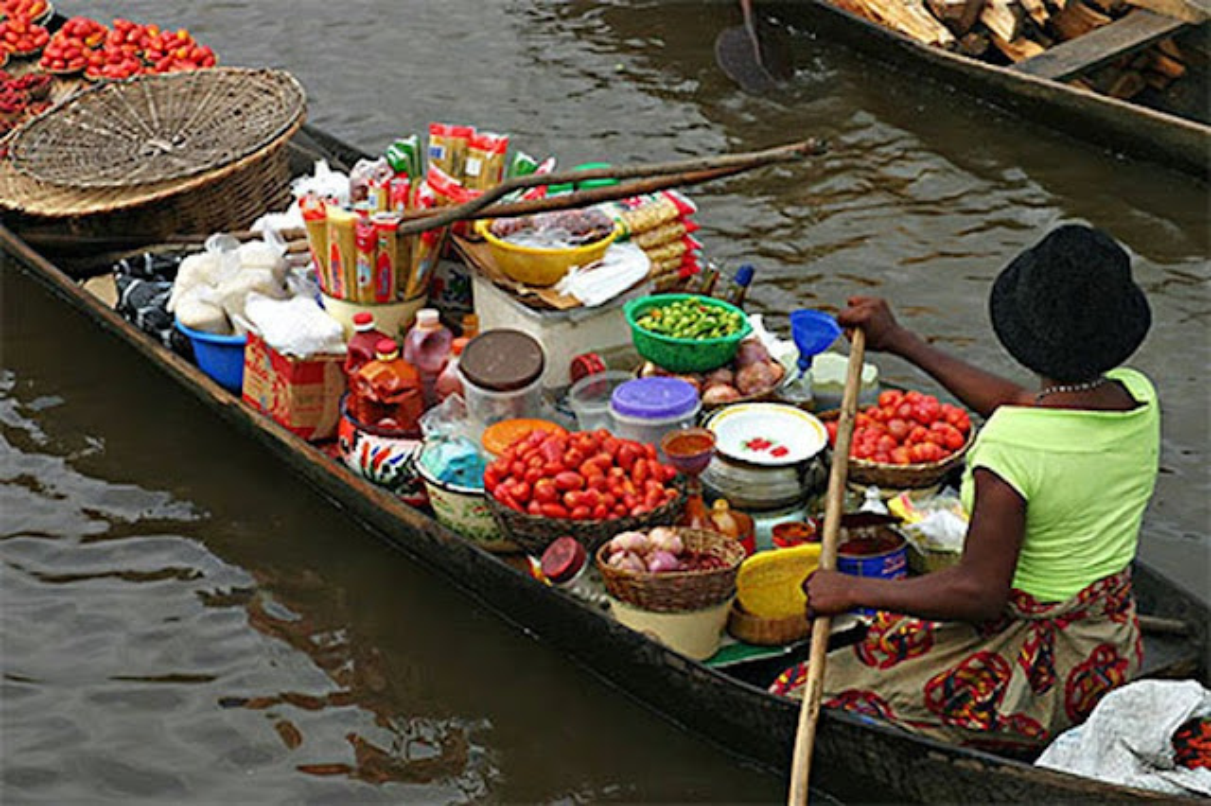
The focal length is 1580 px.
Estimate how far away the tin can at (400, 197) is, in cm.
559.0
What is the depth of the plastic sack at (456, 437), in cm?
500.4
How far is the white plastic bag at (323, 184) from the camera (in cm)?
616.0
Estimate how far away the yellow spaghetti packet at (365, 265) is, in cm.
539.5
